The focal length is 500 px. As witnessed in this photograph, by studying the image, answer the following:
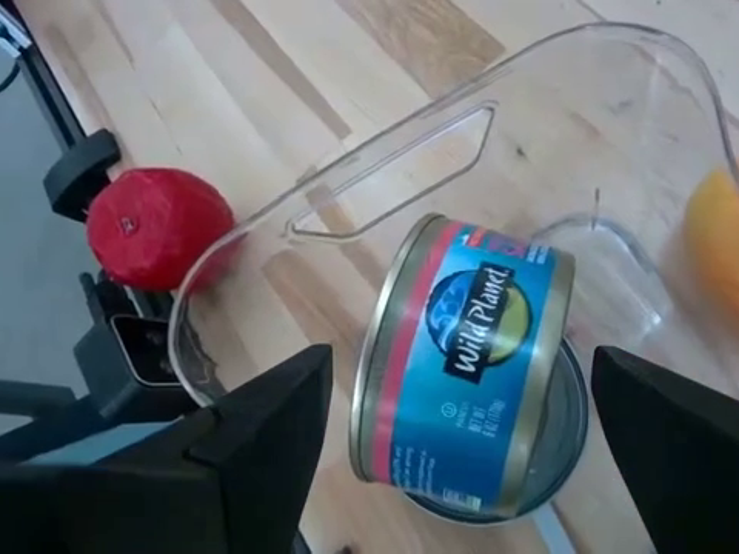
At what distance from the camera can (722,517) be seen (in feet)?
0.205

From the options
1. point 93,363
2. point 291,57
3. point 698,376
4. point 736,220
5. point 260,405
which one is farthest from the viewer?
point 291,57

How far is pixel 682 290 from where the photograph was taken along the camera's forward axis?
0.658 feet

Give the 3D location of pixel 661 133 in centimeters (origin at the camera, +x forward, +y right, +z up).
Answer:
(21.8, 13.4, 6.6)

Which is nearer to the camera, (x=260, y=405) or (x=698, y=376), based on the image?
(x=260, y=405)

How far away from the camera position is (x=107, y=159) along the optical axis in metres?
0.346

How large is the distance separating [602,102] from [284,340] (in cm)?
20.0

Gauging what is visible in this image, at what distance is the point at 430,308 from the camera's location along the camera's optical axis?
113 millimetres

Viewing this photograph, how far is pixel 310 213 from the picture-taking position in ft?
0.924

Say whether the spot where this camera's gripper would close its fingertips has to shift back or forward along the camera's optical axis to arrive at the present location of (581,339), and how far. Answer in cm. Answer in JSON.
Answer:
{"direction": "forward", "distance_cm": 10.5}

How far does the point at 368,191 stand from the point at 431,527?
16.7 centimetres

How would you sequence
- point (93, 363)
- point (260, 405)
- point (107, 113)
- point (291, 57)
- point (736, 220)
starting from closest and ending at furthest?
1. point (260, 405)
2. point (736, 220)
3. point (93, 363)
4. point (291, 57)
5. point (107, 113)

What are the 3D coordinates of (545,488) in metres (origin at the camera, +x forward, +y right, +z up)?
(0.199, 0.072, -0.087)

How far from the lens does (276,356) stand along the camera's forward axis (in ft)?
0.883

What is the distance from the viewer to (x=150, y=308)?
305mm

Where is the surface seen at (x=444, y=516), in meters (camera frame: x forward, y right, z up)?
(0.217, 0.033, -0.105)

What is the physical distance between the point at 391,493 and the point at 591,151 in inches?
7.30

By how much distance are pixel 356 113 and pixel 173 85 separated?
142 millimetres

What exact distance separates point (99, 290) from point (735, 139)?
0.316m

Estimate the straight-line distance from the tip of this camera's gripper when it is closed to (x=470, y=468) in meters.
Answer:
0.024

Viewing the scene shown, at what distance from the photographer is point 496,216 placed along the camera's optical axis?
240mm

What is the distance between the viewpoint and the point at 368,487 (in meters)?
0.234

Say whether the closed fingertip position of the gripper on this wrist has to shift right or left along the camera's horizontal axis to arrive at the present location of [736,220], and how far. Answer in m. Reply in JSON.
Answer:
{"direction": "right", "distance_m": 0.105}

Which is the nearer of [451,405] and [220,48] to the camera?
[451,405]

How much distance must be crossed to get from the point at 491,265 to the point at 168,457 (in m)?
0.078

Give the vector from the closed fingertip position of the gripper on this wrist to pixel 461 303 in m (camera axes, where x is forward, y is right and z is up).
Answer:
(0.004, 0.000, 0.013)

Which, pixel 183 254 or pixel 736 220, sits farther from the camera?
pixel 183 254
